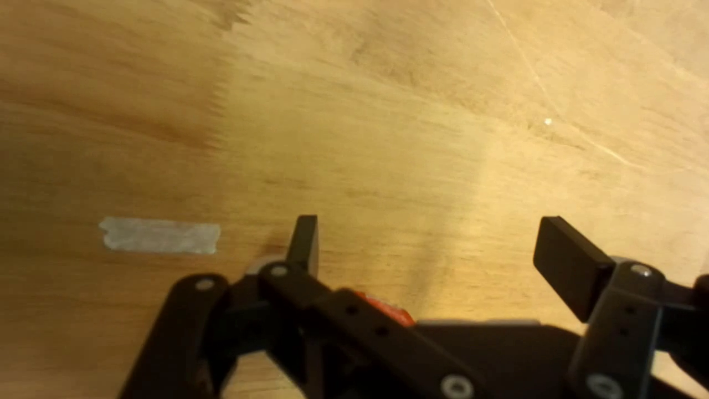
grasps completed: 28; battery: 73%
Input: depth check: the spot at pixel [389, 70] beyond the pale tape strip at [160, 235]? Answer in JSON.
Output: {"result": true}
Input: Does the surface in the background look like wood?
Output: Yes, it has a visible wood grain.
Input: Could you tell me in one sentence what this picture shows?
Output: A black robotic gripper is held open above a light wooden surface with a pale strip stuck on it, and a red object is partly hidden behind the gripper.
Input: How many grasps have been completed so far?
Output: 28 grasps
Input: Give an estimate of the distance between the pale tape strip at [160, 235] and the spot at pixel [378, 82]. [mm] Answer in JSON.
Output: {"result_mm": 111}
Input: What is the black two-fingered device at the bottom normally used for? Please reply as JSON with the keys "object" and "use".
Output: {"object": "gripper", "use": "grasping and holding items"}
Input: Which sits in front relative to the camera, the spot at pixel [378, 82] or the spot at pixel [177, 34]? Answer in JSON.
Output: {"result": "spot at pixel [177, 34]"}
